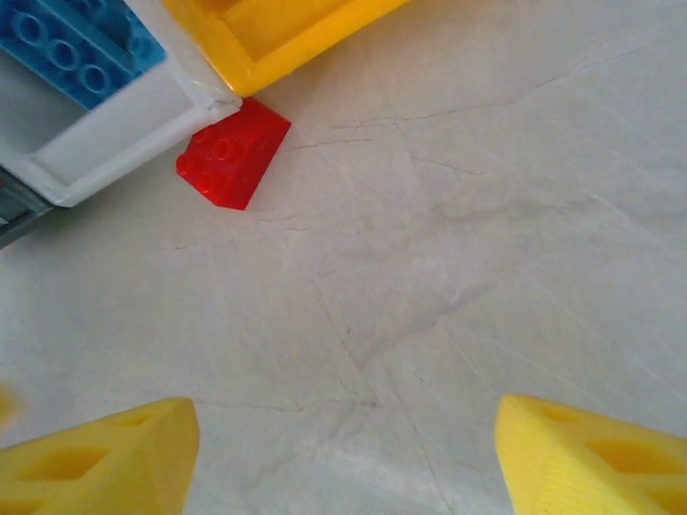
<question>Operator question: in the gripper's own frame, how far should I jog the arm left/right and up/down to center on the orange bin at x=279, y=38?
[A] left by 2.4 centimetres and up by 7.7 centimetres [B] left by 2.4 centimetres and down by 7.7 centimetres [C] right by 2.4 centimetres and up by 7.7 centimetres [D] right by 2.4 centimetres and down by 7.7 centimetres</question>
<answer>[A]</answer>
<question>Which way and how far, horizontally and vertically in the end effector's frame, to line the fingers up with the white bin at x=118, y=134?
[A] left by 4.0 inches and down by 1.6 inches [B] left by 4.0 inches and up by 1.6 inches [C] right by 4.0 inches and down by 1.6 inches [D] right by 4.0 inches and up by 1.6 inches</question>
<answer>[B]</answer>
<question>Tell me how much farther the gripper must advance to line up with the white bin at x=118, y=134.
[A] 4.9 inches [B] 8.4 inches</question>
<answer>[A]</answer>
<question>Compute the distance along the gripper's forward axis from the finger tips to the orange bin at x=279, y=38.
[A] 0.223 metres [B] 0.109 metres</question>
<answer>[B]</answer>
